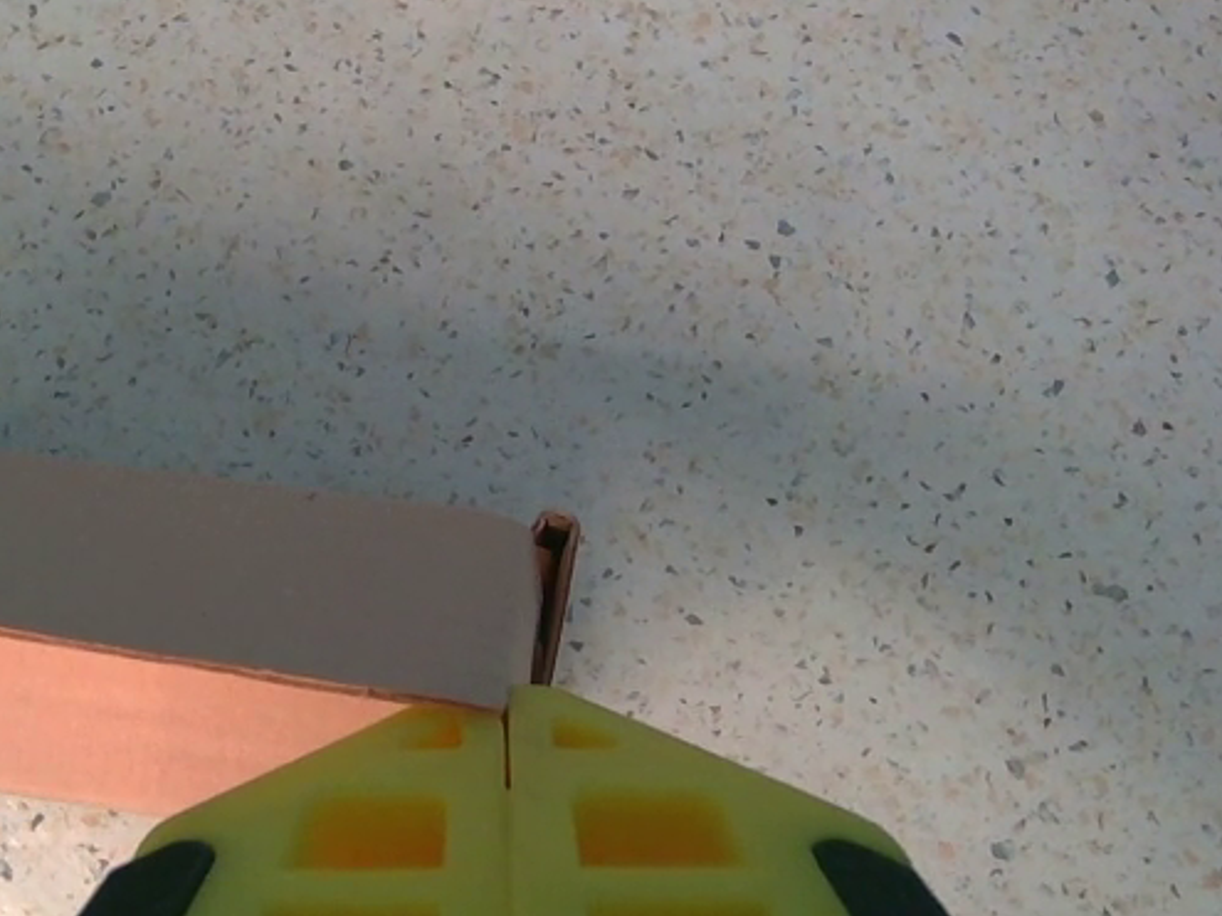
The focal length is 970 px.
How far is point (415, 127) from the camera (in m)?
0.246
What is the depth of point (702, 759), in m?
0.075
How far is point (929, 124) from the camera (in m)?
0.240
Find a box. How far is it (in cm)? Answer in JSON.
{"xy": [55, 628], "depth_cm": 10.0}
